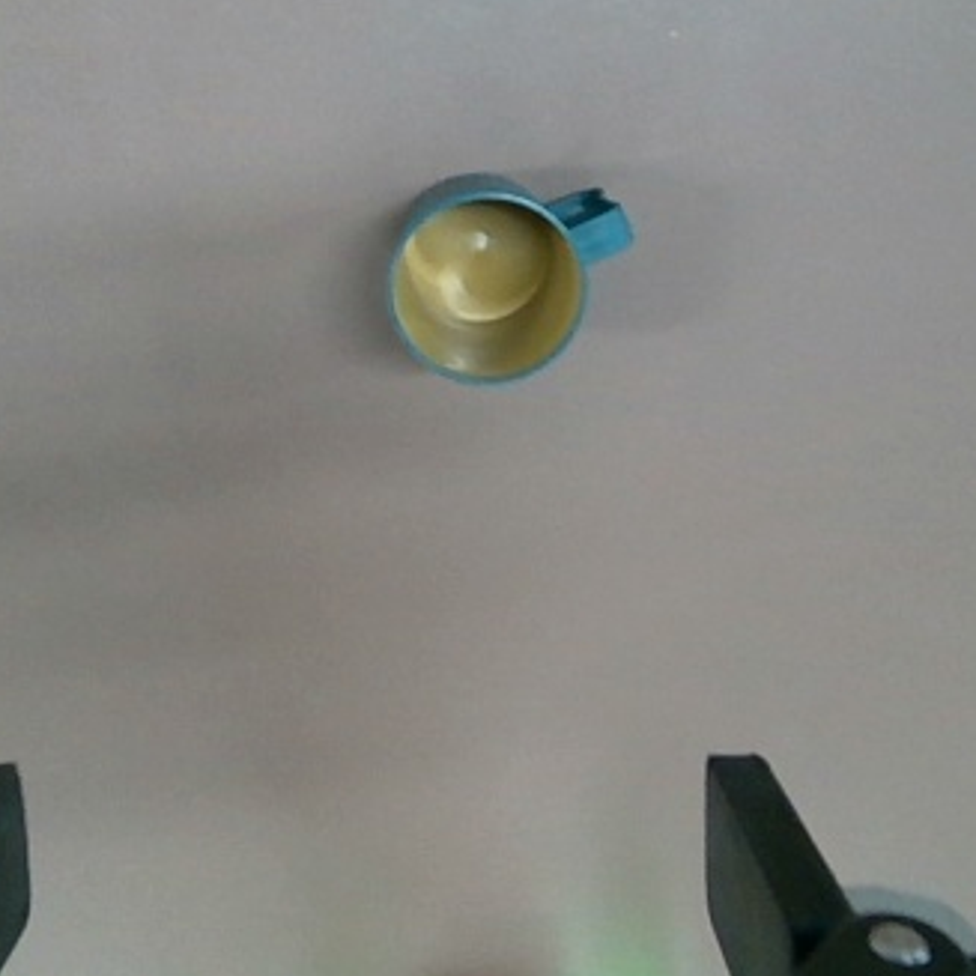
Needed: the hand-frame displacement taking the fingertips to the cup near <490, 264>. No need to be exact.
Right: 0.04 meters, then up: 0.06 meters, then forward: 0.41 meters

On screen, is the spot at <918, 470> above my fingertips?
Yes

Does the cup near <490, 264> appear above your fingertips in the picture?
Yes

